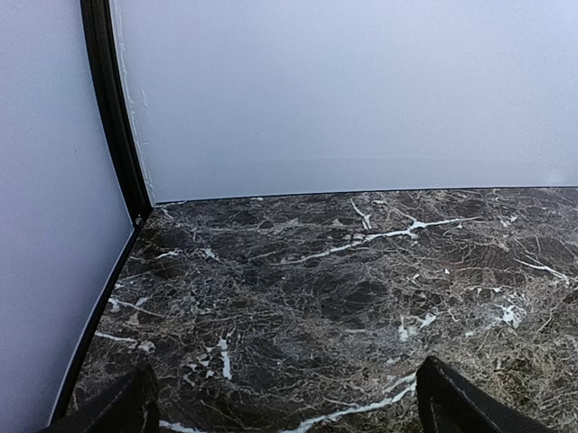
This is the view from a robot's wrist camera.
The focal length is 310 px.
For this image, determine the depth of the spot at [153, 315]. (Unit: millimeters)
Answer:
265 mm.
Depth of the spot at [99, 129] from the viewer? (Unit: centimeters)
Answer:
Roughly 36.1 cm.
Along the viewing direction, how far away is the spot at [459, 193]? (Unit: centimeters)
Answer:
Depth: 42.1 cm.
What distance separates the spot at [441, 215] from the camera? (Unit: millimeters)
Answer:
Approximately 378 mm.
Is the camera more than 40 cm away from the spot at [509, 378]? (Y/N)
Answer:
N
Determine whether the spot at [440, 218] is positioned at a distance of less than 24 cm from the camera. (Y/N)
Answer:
N
